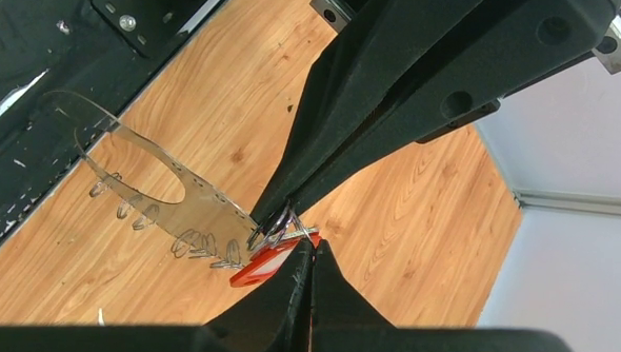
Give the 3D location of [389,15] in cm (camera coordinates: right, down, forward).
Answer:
(2.3, -4.5, 12.8)

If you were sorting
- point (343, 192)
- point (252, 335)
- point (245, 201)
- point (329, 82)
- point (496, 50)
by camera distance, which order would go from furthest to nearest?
1. point (343, 192)
2. point (245, 201)
3. point (329, 82)
4. point (496, 50)
5. point (252, 335)

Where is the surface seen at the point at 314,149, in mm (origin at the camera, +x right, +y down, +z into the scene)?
(1, -9, 150)

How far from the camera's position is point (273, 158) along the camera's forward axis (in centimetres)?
52.7

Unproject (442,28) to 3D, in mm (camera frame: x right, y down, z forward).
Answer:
(37, -40, 124)

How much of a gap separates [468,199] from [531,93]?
205mm

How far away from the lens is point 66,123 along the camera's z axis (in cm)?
39.3

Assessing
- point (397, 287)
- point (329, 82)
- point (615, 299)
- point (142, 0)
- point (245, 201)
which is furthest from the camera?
point (615, 299)

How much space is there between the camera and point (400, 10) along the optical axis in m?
0.126

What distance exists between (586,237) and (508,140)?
0.779 ft

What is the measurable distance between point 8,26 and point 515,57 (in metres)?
0.385

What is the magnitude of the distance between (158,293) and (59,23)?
10.07 inches

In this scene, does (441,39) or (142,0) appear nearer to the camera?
(441,39)

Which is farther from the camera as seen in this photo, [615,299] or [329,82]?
[615,299]

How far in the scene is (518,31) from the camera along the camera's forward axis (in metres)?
0.118

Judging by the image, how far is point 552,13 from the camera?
0.112 metres

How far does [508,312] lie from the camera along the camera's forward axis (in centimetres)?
83.4

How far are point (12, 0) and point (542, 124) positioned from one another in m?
0.760

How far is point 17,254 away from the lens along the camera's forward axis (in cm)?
37.6

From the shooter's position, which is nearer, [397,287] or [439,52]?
[439,52]

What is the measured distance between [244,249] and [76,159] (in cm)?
29.9

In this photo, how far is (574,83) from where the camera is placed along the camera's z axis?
67.5 cm

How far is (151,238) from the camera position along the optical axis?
1.455 feet
